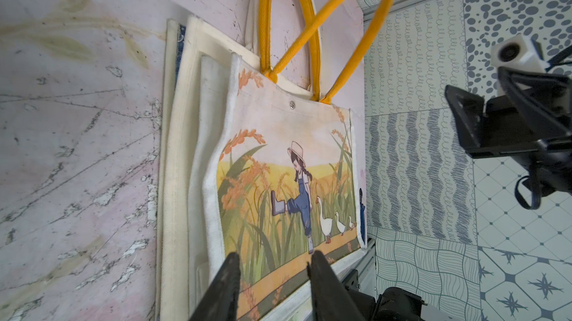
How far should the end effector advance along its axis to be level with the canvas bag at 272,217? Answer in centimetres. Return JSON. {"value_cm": 12.0}
